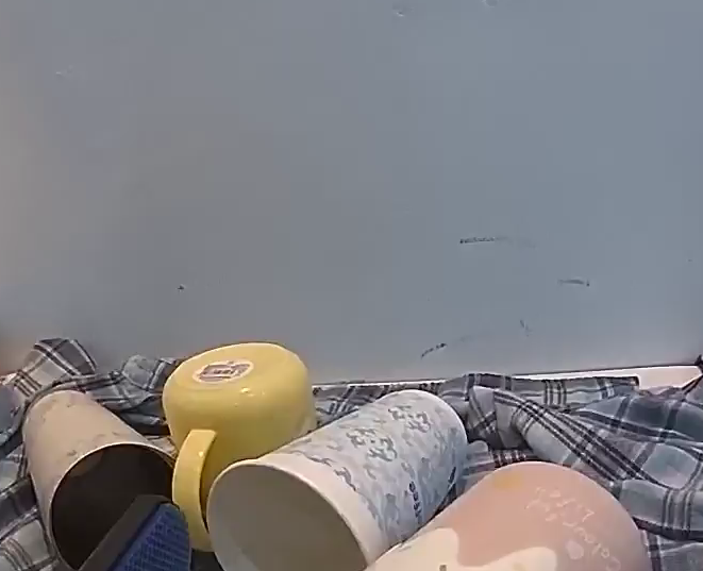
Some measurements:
Prompt: So how far away from us is pixel (x=573, y=367) in this picture?
A: 23.6 centimetres B: 50.2 centimetres C: 11.1 centimetres D: 106.5 centimetres
Response: B: 50.2 centimetres

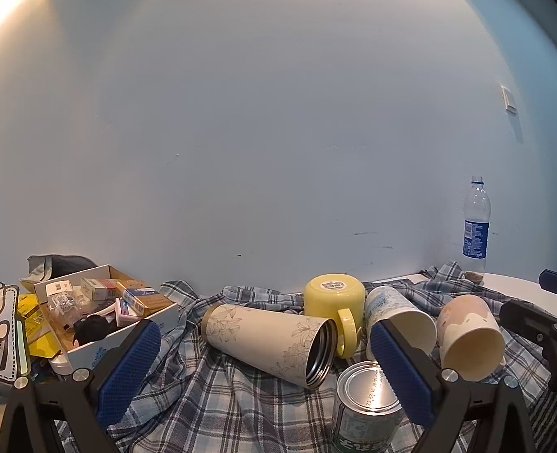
Prompt: So how far away from us is pixel (x=232, y=217) in this picture?
A: 88.5 centimetres B: 47.6 centimetres
Response: B: 47.6 centimetres

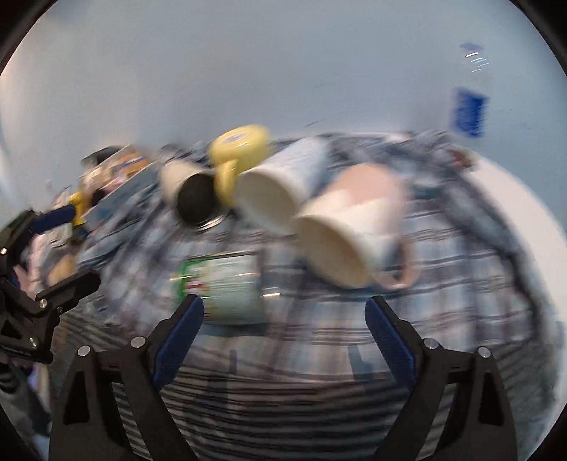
Prompt: So how far away from us is pixel (x=120, y=282) in this picture?
A: 26.2 centimetres B: 15.9 centimetres
Response: A: 26.2 centimetres

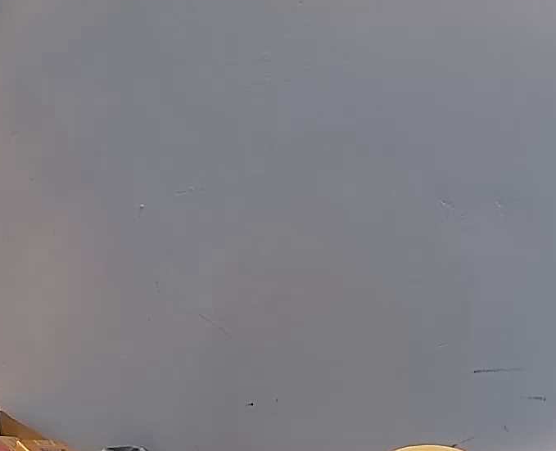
Prompt: So how far away from us is pixel (x=50, y=392) in this picture?
A: 47.5 centimetres B: 16.0 centimetres C: 23.0 centimetres D: 33.0 centimetres
Response: A: 47.5 centimetres

